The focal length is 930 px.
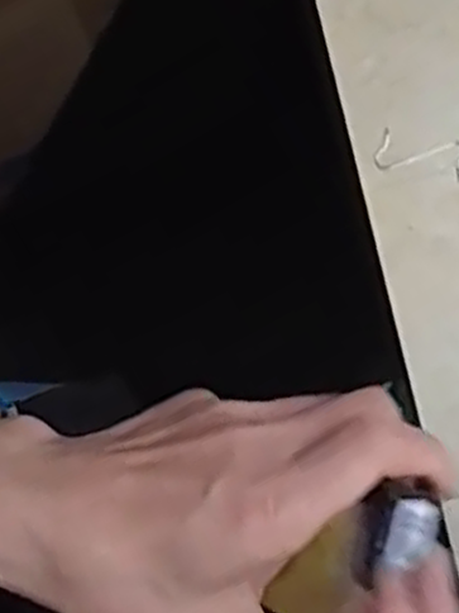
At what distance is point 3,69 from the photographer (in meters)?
0.52

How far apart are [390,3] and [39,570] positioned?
247mm

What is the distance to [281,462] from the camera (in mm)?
282

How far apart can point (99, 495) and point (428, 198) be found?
164mm

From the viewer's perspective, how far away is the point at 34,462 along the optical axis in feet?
0.98

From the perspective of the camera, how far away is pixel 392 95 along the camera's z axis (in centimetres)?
35.7

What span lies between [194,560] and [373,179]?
6.20 inches

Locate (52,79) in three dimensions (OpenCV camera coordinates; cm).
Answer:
(-10.9, -14.0, 57.2)

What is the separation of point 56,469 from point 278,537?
2.93 inches

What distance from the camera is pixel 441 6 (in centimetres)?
36.5

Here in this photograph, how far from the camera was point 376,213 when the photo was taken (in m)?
0.35

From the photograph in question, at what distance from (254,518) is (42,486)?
67mm

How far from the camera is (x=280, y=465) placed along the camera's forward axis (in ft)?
0.92

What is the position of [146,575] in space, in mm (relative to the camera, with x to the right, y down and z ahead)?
(-25, 80, 282)

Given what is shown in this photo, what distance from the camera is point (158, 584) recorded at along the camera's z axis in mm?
282

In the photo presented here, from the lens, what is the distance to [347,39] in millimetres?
361

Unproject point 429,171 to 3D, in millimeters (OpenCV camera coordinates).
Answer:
(76, -51, 352)

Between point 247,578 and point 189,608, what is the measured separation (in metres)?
0.02
